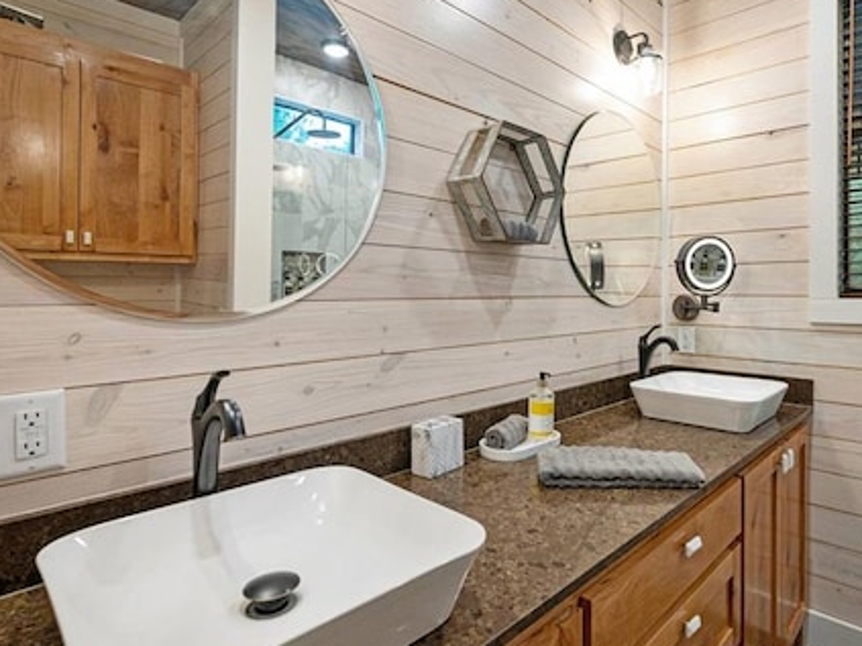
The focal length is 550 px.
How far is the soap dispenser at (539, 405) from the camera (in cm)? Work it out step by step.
Edges: (541, 371), (541, 440)
Actual size ≈ 18.0 cm
Size in pixels = 440 - 371 = 69 px
Depth = focal length · actual size / size in pixels = 550 · 18.0 / 69 = 143.5 cm
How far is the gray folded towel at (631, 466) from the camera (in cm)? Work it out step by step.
Edges: (536, 466), (700, 466)
Actual size ≈ 35.1 cm
Size in pixels = 700 - 536 = 164 px
Depth = focal length · actual size / size in pixels = 550 · 35.1 / 164 = 117.7 cm
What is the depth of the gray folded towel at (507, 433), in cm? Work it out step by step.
Edges: (482, 443), (526, 417)
Actual size ≈ 12.7 cm
Size in pixels = √((526 - 482)² + (443 - 417)²) = 51 px
Depth = focal length · actual size / size in pixels = 550 · 12.7 / 51 = 137.0 cm
